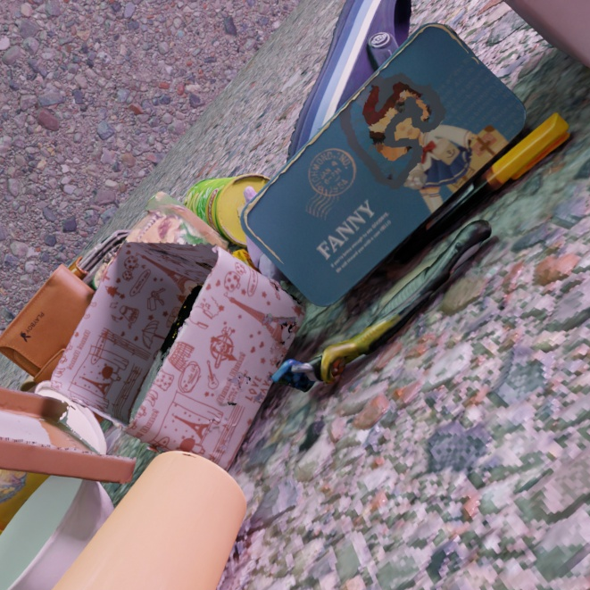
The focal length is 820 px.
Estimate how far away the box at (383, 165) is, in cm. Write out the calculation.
Edge pixels: (280, 271), (485, 66)
Real size ≈ 18.1 cm
Size in pixels = √((485 − 280)² + (271 − 66)²) = 290 px
Distance = focal length × real size / size in pixels = 820 × 18.1 / 290 = 51.2 cm
